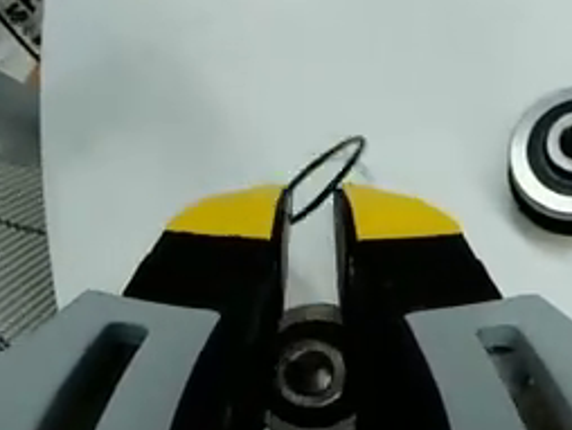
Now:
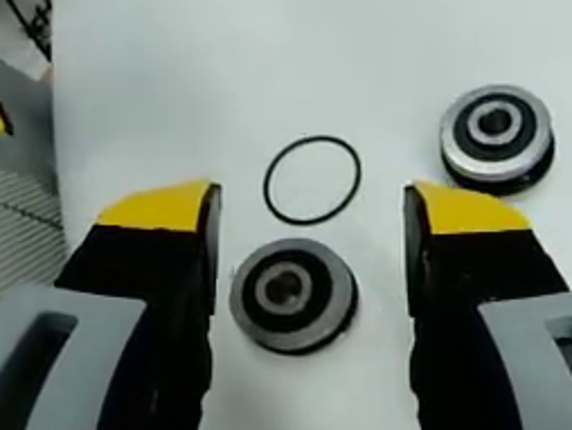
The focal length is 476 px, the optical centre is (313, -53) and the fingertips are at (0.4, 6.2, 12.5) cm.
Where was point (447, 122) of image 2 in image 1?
[517, 139]
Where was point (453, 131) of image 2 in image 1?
[527, 152]
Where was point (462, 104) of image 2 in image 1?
[535, 115]
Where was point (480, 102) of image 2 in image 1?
[559, 112]
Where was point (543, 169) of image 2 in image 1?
out of view
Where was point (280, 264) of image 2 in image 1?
[303, 336]
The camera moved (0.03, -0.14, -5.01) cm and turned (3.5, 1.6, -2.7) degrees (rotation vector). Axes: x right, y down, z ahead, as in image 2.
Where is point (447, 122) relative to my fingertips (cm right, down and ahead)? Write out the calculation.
Match in image 1: (517, 139)
Lens distortion: too large to triangulate
Depth ≈ 16.6 cm
Right of the camera ≈ 5.0 cm
Down from the camera ≈ 6.6 cm
Offset = (right, down, depth) - fingertips = (5.0, 6.6, 16.6) - (0.4, 6.2, 12.5) = (4.6, 0.4, 4.1) cm
Is that point where the fingertips would close? no
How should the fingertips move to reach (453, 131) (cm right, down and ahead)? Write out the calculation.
Match in image 1: (527, 152)
Lens distortion: too large to triangulate
Depth ≈ 16.2 cm
Right of the camera ≈ 5.2 cm
Down from the camera ≈ 6.8 cm
Offset = (right, down, depth) - fingertips = (5.2, 6.8, 16.2) - (0.4, 6.2, 12.5) = (4.8, 0.6, 3.7) cm
Is that point where the fingertips would close? no
